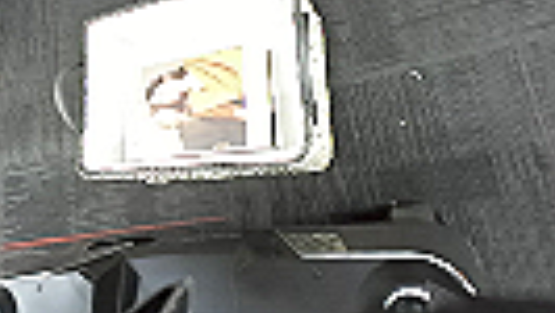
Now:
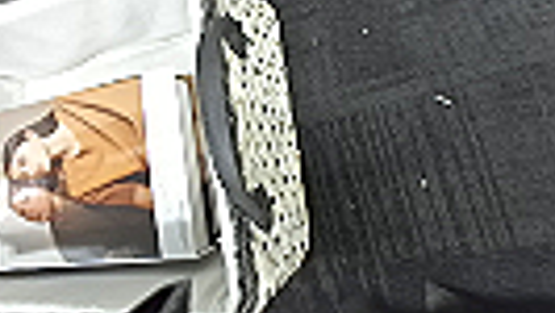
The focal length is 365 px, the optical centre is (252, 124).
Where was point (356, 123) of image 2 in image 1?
[365, 88]
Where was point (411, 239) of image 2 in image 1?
[393, 156]
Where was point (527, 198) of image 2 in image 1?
[461, 131]
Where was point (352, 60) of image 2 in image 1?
[365, 51]
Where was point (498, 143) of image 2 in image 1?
[447, 100]
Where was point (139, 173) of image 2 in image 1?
[238, 101]
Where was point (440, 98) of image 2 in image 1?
[415, 73]
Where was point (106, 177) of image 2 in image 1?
[216, 103]
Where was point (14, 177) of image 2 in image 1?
[154, 102]
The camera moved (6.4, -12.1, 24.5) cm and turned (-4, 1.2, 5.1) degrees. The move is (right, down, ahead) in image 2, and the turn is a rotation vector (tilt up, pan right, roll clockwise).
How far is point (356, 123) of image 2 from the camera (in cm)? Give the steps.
Match in image 1: (365, 88)
Lens distortion: small
With the camera's turn undone = (365, 88) rotated by (4, -1.2, -5.1) degrees = (353, 53)
Shift in y = 53 - 123 = -70 px
Pixels from centre = 53 - 124 = -71 px
Depth = (focal length * move down - pixels from centre * move ahead) / shift = (365 * (-12.1) - (-71) * 24.5) / (-70) = (-4416.5 - (-1739.5)) / (-70) = -2677 / (-70) = 38.2 cm
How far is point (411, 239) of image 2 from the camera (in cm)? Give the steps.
Match in image 1: (393, 156)
Lens distortion: small
With the camera's turn undone = (393, 156) rotated by (4, -1.2, -5.1) degrees = (385, 118)
Shift in y = 118 - 239 = -121 px
Pixels from centre = 118 - 124 = -6 px
Depth = (focal length * move down - pixels from centre * move ahead) / shift = (365 * (-12.1) - (-6) * 24.5) / (-121) = (-4416.5 - (-147)) / (-121) = -4269.5 / (-121) = 35.3 cm
